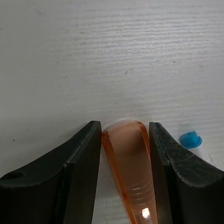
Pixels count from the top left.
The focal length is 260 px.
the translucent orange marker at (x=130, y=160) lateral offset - right 0.4 centimeters
